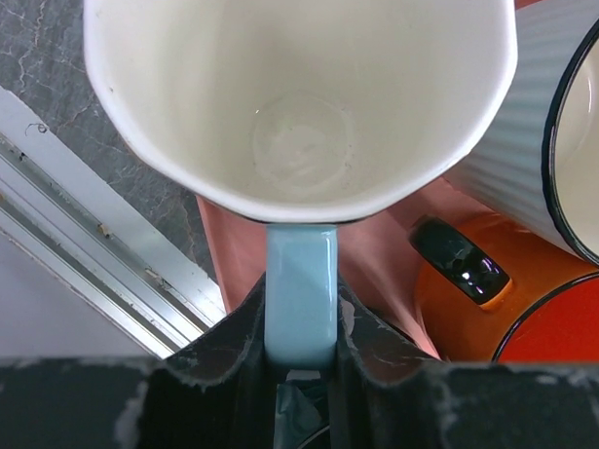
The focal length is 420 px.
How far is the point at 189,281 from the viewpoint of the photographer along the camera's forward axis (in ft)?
0.743

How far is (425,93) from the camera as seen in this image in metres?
0.109

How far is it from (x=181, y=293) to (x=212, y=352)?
0.534ft

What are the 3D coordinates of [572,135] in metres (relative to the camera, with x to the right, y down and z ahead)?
(0.130, -0.042, 0.198)

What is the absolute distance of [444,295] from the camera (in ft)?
0.578

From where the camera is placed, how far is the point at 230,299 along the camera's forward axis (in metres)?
0.206

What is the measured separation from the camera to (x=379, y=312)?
22.5cm

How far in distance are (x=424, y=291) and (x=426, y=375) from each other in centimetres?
17.8

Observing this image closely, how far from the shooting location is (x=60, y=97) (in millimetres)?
185

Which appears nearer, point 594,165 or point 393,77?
point 393,77

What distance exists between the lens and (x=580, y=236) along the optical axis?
0.420 ft

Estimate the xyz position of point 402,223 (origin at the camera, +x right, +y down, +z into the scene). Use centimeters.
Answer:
(5.2, 0.0, 21.2)

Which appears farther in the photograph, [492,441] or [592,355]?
[592,355]

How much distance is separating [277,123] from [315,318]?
93 mm

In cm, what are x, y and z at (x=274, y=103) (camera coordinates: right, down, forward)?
(-1.0, -4.6, 16.0)

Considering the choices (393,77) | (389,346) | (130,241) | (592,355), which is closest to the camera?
(389,346)

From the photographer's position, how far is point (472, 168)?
14.8cm

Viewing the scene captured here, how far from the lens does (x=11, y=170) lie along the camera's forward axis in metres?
0.211

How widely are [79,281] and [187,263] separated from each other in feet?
0.278

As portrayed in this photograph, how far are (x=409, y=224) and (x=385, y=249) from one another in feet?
0.058

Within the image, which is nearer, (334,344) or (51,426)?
(51,426)

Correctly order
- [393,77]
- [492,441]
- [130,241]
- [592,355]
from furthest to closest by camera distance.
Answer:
1. [130,241]
2. [592,355]
3. [393,77]
4. [492,441]

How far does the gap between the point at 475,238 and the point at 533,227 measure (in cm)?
5.7
